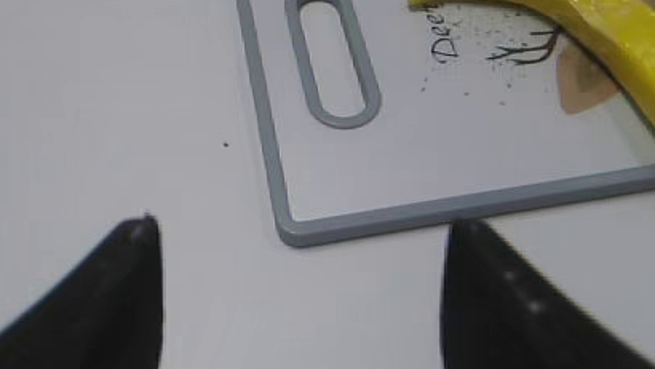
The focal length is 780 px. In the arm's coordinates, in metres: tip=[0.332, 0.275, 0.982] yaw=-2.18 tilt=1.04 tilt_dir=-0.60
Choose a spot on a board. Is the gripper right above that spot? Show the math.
Board: at (301, 189)
Spot straight below the gripper: below the picture
Gap right in the picture ≈ -0.001 m
Gap up in the picture ≈ 0.148 m
Picture right, in the arm's axes = (cos(yaw), sin(yaw)) = (cos(-2.18), sin(-2.18)) = (-0.572, -0.820)
Picture up, in the arm's axes = (-sin(yaw), cos(yaw)) = (0.820, -0.572)
Move = gap right * picture right + gap up * picture up = -0.001 * (-0.572, -0.820) + 0.148 * (0.820, -0.572) = (0.122, -0.084) m
Target = tip + move = (0.332, 0.275) + (0.122, -0.084) = (0.454, 0.191) m
Distance to move = sqrt(0.122^2 + (-0.084)^2) = 0.148 m
Lined up (within 0.02 m)? 0.148 >= 0.02, so no
